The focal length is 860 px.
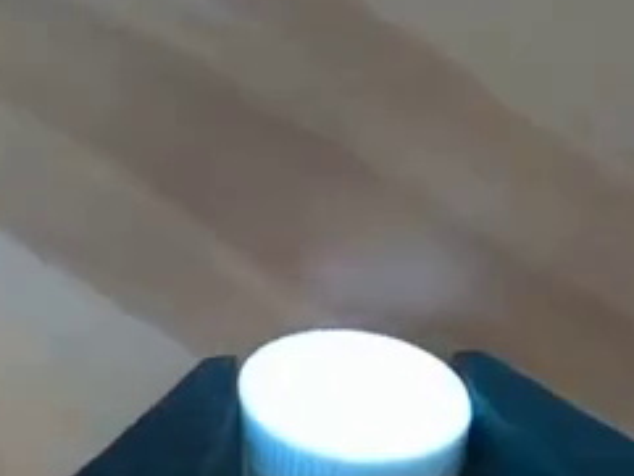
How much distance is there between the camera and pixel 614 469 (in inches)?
2.93

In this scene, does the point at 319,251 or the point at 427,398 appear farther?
the point at 319,251

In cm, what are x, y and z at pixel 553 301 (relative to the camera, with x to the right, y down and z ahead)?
(3.0, 0.8, 11.1)

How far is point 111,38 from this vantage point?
10.8 centimetres

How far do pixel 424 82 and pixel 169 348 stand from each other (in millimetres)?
52

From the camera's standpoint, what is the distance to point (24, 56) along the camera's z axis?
0.363 feet

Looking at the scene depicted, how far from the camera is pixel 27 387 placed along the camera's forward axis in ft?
0.42

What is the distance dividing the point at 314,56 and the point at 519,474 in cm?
5.4

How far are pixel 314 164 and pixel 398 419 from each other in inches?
1.40

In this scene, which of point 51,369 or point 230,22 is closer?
point 230,22

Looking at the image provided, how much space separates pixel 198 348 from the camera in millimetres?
122

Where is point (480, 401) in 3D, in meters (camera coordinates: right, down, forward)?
(0.017, 0.017, 0.092)

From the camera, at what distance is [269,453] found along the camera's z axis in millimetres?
88

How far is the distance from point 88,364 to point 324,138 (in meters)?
0.05

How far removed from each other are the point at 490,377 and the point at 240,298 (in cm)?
3.7

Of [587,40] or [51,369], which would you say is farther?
[51,369]

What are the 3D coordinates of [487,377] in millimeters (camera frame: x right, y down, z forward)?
(19, 16, 97)

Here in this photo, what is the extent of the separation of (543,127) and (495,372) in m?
0.03

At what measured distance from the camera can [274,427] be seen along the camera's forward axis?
89 millimetres

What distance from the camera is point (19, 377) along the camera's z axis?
0.13 meters

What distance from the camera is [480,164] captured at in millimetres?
107
